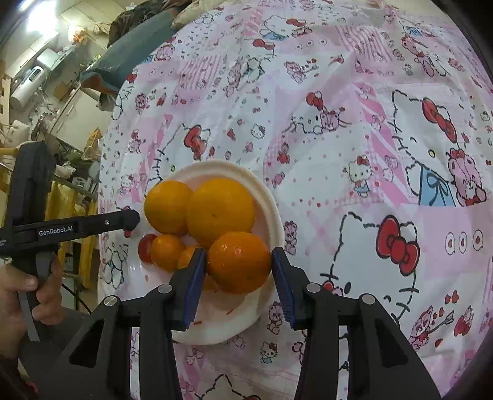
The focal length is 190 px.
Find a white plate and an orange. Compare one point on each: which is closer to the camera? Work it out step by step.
White plate: at (271, 215), depth ≈ 15.7 cm
Orange: at (239, 262), depth ≈ 10.6 cm
Comparison: 10.6 < 15.7
Closer: orange
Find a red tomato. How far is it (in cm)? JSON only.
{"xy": [146, 248], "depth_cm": 20.4}
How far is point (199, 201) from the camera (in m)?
0.158
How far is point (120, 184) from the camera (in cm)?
27.0
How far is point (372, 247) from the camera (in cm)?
11.5
